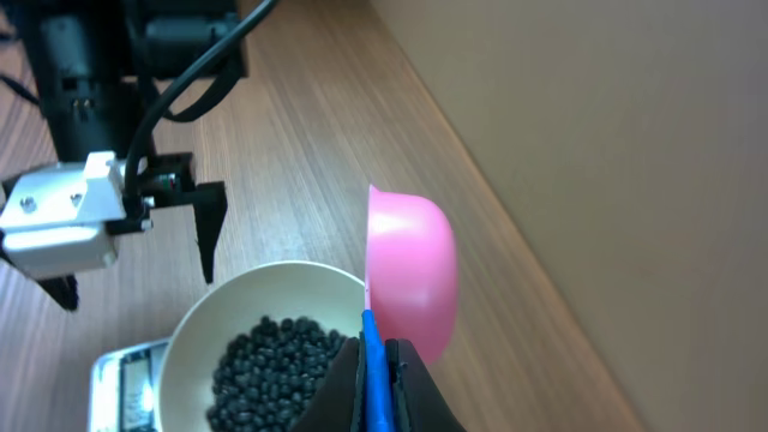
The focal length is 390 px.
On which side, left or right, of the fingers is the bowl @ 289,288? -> left
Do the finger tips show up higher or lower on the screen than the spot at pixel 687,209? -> Lower
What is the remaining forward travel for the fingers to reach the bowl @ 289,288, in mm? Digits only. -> 197
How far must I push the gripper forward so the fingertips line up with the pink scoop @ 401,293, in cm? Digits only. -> 3.2
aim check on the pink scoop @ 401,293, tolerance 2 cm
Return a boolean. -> True
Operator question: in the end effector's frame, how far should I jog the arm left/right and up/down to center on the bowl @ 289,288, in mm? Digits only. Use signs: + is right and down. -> -76, 119
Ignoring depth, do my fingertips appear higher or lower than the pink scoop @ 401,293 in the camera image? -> Lower
